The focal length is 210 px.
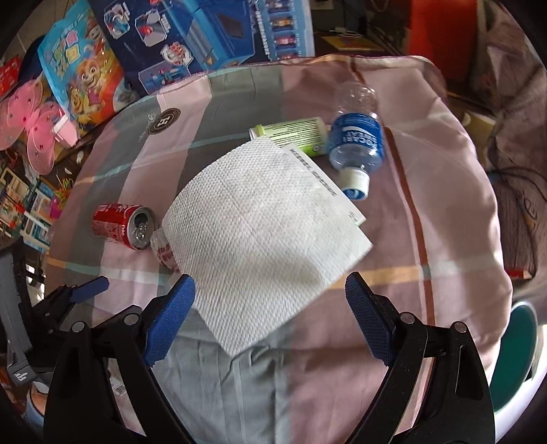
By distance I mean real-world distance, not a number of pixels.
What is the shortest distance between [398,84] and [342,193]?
0.27 meters

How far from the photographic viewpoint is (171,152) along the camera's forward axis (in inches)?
12.43

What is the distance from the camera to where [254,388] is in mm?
153

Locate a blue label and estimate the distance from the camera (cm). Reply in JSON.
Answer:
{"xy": [357, 140], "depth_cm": 18.5}

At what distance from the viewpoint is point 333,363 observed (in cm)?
14.8

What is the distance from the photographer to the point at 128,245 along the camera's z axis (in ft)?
0.67

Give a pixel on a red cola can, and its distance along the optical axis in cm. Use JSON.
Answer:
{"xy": [121, 225], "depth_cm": 19.6}

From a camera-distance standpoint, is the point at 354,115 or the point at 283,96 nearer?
the point at 354,115

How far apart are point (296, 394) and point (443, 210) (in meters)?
0.25

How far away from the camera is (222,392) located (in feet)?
0.51

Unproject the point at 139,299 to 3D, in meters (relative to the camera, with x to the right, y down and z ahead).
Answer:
(-0.163, 0.098, 0.211)

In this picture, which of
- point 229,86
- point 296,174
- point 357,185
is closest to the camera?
point 296,174

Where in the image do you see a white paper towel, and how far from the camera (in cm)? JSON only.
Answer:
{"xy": [263, 236], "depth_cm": 14.3}

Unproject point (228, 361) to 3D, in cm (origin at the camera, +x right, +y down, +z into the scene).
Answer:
(-4.1, 13.8, 16.8)

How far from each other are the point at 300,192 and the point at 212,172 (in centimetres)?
7.4

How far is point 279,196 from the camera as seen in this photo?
0.15 metres

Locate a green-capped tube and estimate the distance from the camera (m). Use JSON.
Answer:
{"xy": [294, 132], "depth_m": 0.220}

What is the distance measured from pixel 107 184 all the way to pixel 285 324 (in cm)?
41.6

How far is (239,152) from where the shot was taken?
173 mm

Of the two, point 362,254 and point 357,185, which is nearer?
point 362,254

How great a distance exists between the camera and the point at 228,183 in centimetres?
16.0
